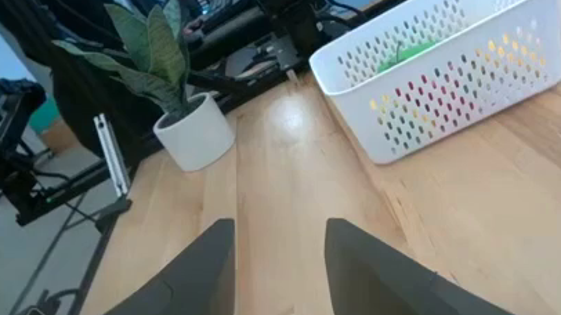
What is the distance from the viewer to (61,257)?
605mm

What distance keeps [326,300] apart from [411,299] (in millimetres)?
257

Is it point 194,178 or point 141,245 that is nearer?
point 141,245

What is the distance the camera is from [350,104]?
37.2cm

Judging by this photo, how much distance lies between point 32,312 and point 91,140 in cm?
46.6

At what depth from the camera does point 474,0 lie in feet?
1.585

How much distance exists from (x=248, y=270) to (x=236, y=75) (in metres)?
0.603

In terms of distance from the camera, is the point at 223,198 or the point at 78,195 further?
the point at 78,195

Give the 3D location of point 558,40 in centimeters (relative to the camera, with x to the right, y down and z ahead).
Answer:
(21.8, -9.2, 36.8)

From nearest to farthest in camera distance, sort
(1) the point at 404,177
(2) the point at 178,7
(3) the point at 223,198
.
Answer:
(1) the point at 404,177 → (3) the point at 223,198 → (2) the point at 178,7

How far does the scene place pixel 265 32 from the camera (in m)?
1.089

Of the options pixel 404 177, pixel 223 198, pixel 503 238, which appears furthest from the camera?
pixel 223 198

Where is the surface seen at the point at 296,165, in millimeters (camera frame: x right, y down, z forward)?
(16, 8, 494)

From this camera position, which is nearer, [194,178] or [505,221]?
[505,221]

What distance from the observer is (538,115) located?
36.8 centimetres

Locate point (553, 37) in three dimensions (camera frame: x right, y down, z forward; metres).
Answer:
(0.213, -0.094, 0.366)

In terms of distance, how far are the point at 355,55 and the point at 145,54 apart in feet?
0.877

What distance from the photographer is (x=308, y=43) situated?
2.423ft

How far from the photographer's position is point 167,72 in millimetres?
584

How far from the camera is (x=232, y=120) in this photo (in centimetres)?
71.8

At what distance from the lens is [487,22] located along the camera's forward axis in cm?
35.5

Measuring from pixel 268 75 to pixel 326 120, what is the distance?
237mm

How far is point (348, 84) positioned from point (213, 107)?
0.644 feet
